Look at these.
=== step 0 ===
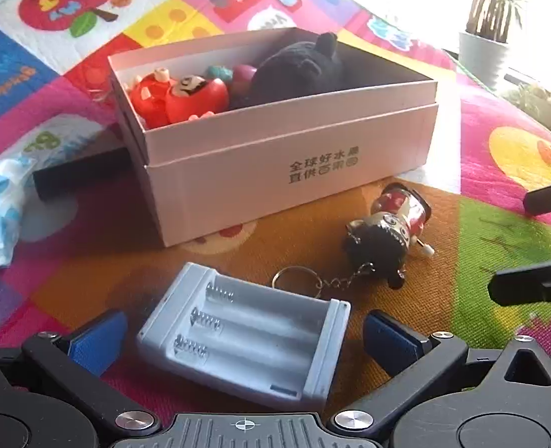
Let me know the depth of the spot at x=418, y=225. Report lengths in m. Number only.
0.187
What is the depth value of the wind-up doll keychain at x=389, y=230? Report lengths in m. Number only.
0.167
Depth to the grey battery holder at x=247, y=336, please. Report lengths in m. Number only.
0.145
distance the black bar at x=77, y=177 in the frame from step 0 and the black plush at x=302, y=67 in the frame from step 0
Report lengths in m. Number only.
0.178
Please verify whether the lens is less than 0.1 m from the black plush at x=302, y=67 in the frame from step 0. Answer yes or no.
no
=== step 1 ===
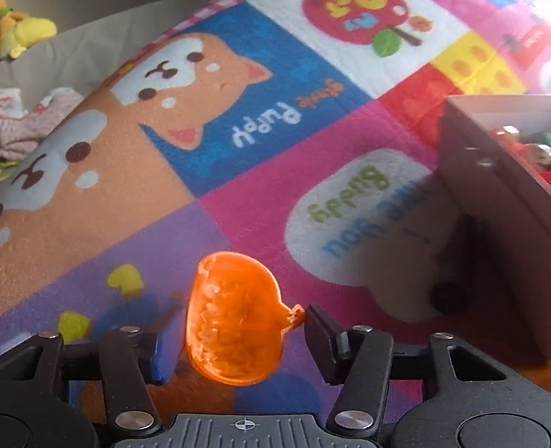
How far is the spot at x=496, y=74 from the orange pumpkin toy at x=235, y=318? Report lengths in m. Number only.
0.404
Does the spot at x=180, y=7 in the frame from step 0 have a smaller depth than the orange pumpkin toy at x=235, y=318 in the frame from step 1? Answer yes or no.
no
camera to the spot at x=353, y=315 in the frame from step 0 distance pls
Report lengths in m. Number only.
0.166
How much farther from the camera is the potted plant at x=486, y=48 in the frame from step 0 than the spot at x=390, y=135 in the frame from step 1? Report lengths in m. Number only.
1.133
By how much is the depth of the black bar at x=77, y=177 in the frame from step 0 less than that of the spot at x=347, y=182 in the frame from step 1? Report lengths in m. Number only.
0.043
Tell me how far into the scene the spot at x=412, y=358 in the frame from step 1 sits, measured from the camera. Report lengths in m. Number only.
0.093
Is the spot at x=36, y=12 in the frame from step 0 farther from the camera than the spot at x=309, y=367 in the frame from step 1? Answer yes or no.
yes
